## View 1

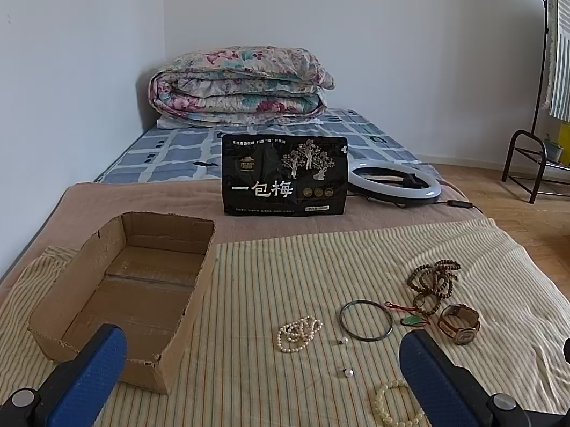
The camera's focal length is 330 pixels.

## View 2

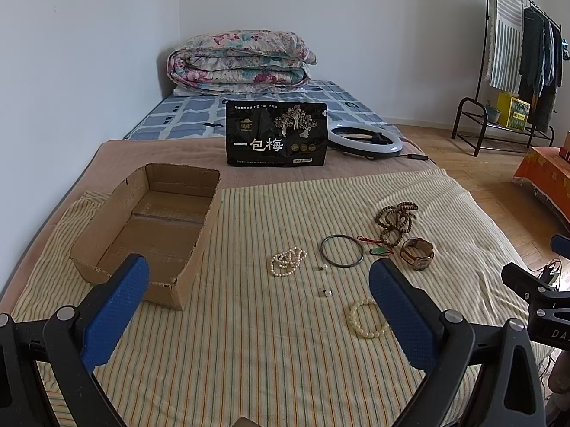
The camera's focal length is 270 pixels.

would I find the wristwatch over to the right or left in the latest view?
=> Right
